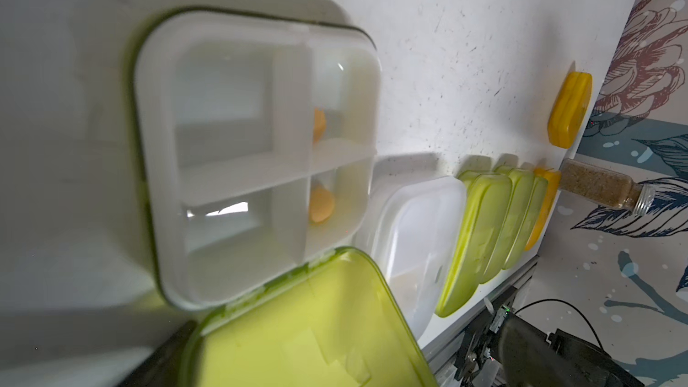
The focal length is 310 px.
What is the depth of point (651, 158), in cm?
55.2
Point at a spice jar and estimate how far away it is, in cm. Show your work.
Position in the image: (609, 187)
Opposite edges: (601, 204), (611, 170)
Apparent span = sqrt((611 - 601)^2 + (204 - 170)^2) = 35 px
Actual span ≈ 5.0 cm
Depth = focal length * actual span / apparent span = 310 * 5.0 / 35 = 44.3 cm
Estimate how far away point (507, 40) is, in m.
0.20
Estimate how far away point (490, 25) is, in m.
0.17
